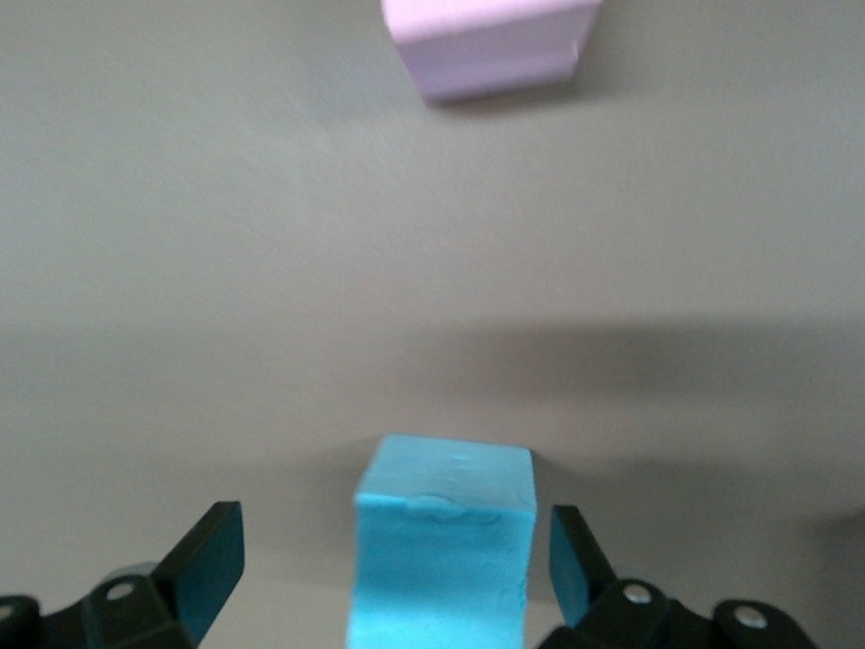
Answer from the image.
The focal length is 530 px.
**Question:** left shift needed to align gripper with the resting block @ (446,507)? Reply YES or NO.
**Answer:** NO.

